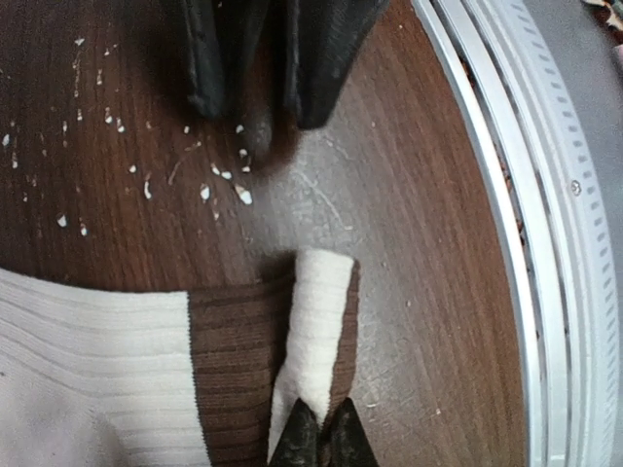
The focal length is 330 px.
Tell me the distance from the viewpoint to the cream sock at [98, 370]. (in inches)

Roughly 3.0 in.

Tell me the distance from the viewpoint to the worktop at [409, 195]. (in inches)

Roughly 4.8 in.

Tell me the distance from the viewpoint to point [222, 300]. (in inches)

Roughly 3.7 in.

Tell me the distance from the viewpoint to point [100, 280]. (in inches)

Roughly 3.3 in.

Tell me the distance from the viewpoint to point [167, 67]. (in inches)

Roughly 3.7 in.

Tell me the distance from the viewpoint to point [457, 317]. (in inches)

Roughly 4.9 in.

